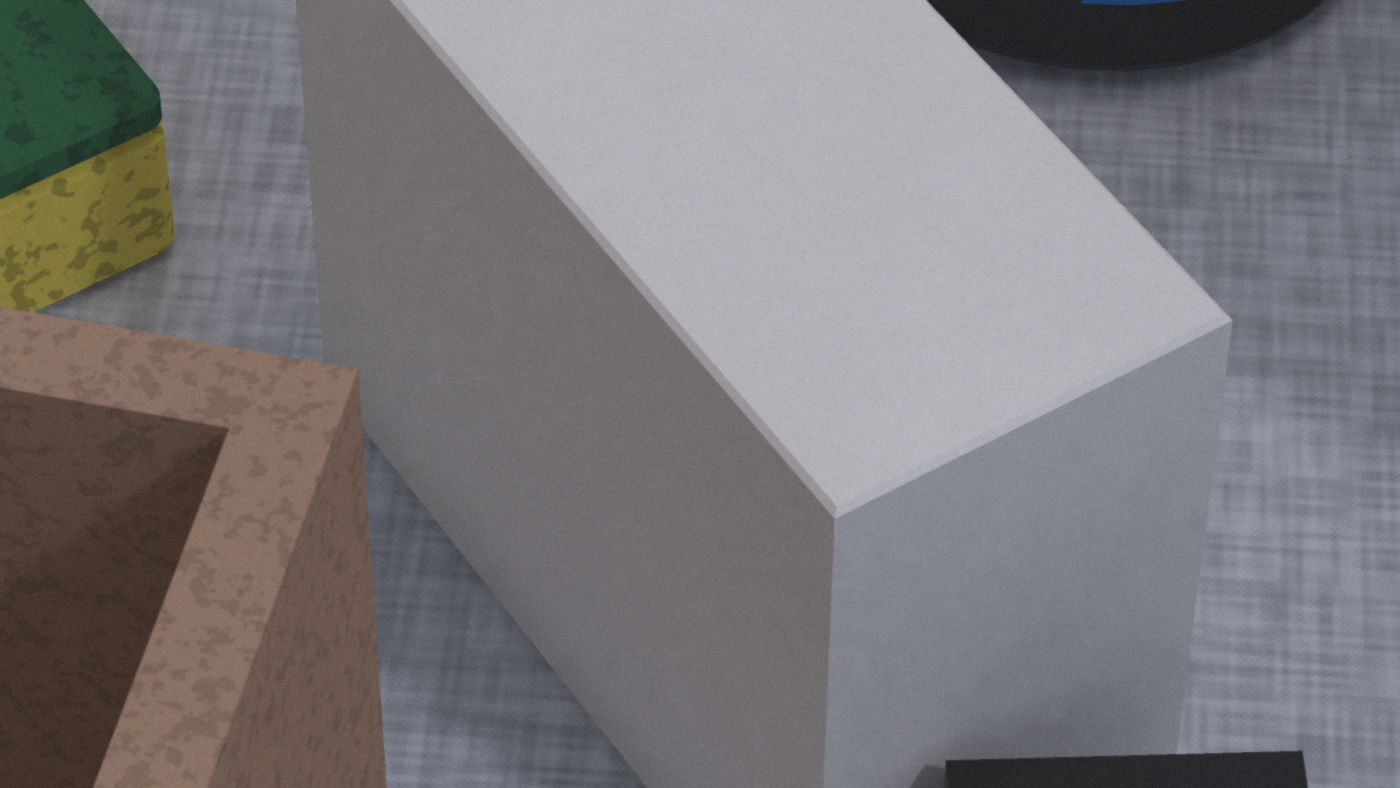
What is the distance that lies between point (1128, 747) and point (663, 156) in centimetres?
10.0

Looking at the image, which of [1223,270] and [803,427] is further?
[1223,270]

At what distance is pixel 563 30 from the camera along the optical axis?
1.956 ft

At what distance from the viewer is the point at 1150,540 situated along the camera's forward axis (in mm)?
590

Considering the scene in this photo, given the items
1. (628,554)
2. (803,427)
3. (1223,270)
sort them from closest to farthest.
(803,427) → (628,554) → (1223,270)

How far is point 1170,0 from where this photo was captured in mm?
711

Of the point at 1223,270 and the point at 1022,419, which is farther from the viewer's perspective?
the point at 1223,270

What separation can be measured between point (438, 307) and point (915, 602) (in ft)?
0.302

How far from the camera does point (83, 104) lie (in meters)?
0.677

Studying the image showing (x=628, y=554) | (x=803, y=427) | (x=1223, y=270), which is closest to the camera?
(x=803, y=427)

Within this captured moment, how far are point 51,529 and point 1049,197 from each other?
0.657 feet

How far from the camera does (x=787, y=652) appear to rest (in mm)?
577

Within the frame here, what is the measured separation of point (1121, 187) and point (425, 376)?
118 millimetres

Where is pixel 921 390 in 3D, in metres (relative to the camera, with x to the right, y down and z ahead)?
(0.025, 0.000, 0.559)

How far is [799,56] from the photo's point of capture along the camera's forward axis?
594 mm

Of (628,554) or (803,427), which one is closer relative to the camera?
(803,427)

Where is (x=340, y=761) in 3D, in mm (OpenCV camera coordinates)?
(-30, 30, 414)

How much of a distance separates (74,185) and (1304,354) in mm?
171

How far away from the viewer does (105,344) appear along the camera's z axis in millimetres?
396

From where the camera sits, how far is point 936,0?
28.39 inches

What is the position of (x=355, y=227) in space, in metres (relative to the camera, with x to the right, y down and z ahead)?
(-0.045, -0.022, 0.647)

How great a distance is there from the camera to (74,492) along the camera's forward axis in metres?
0.400

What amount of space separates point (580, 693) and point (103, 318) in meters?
0.096
